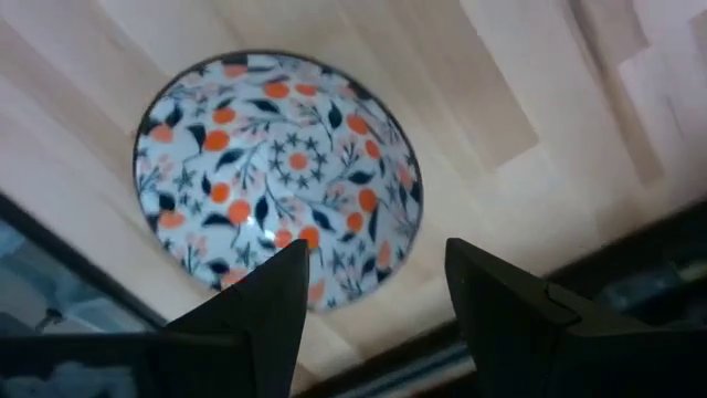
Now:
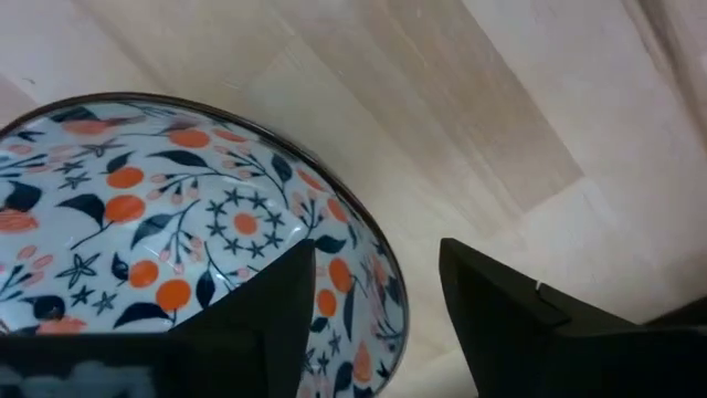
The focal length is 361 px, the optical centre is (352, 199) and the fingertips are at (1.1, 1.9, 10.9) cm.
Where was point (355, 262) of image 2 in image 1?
[380, 187]
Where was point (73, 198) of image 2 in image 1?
[193, 124]
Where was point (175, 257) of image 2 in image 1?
[242, 183]
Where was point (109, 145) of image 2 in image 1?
[229, 88]
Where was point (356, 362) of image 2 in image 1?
[379, 253]
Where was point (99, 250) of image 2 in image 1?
[196, 168]
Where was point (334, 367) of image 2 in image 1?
[361, 260]
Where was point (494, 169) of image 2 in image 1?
[476, 129]
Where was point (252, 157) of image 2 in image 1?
[314, 108]
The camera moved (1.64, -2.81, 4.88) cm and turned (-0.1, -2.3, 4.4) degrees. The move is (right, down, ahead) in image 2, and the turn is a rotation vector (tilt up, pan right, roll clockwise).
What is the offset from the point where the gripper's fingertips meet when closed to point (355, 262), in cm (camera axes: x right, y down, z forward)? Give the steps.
Match in image 1: (380, 187)
Lens distortion: small
Without the rotation = (380, 187) rotated by (0.1, 2.3, -4.4) degrees = (394, 184)
Disparity in y = 184 - 262 = -78 px
Pixels from centre = 184 - 199 = -15 px
Depth = (focal length · move down - pixels from centre · move ahead) / disparity = (361 · (-2.81) - (-15) · 4.88) / (-78) = (-1014.41 - (-73.2)) / (-78) = -941.21 / (-78) = 12.1 cm
Right of the camera = (x - centre x) · depth / focal length = (355 - 352) · 12.1 / 361 = 0.1 cm
Down from the camera = (y - centre y) · depth / focal length = (262 - 199) · 12.1 / 361 = 2.1 cm
Offset = (right, down, depth) - fingertips = (0.1, 2.1, 12.1) - (1.1, 1.9, 10.9) = (-1.0, 0.2, 1.2) cm
Between the fingers? maybe
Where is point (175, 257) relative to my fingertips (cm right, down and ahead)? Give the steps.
Match in image 1: (242, 183)
Lens distortion: small
Without the rotation = (242, 183) rotated by (0.1, 2.3, -4.4) degrees = (257, 190)
Disparity in x = 257 - 175 = 82 px
Pixels from centre = 257 - 352 = -95 px
Depth = (focal length · move right - pixels from centre · move ahead) / disparity = (361 · 1.64 - (-95) · 4.88) / 82 = (592.04 - (-463.6)) / 82 = 1055.64 / 82 = 12.9 cm
Right of the camera = (x - centre x) · depth / focal length = (175 - 352) · 12.9 / 361 = -6.3 cm
Down from the camera = (y - centre y) · depth / focal length = (257 - 199) · 12.9 / 361 = 2.1 cm
Offset = (right, down, depth) - fingertips = (-6.3, 2.1, 12.9) - (1.1, 1.9, 10.9) = (-7.4, 0.2, 2.0) cm
Between the fingers? no
